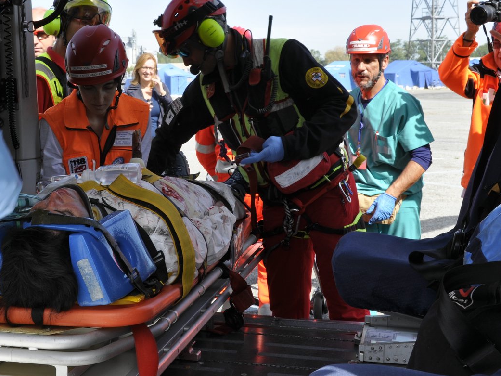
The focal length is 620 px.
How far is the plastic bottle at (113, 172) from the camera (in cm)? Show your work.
Edges: (93, 172), (145, 168)
True size ~ 20.6 cm
Size in the image = sqrt((145 - 93)**2 + (172 - 168)**2) = 52 px
Distance from the camera = focal length * true size / size in the image = 620 * 20.6 / 52 = 245.6 cm
